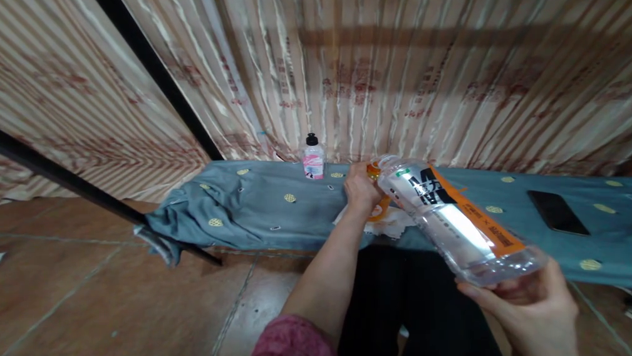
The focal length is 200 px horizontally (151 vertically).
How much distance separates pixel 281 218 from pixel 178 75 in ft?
3.603

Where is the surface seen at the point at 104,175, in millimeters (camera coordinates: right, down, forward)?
(-1660, -39, 1752)

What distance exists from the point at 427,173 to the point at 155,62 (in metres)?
0.695

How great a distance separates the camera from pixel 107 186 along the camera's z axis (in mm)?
1573

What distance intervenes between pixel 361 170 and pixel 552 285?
284 millimetres

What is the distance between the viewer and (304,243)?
50.2 centimetres

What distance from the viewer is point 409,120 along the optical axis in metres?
0.869

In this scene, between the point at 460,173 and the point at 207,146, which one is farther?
the point at 207,146

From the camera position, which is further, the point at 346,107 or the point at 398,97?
the point at 346,107

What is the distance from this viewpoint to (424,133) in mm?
926

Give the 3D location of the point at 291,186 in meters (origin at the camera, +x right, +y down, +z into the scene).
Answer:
(-0.072, 0.032, 0.643)

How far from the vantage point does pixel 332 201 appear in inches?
23.46

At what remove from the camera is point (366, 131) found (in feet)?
3.163

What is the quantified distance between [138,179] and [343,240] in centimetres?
187.3

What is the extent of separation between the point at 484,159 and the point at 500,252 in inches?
43.44

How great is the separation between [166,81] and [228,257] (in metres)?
0.887

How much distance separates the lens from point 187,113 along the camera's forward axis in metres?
0.616

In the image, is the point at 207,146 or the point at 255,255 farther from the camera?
the point at 255,255

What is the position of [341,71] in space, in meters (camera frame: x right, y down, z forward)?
(0.104, -0.566, 0.767)

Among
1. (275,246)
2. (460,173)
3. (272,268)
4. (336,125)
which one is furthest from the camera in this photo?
(336,125)

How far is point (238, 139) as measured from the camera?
4.455ft

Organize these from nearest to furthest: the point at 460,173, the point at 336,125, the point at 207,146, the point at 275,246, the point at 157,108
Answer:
the point at 275,246, the point at 460,173, the point at 207,146, the point at 336,125, the point at 157,108

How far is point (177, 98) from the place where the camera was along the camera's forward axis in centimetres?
58.0
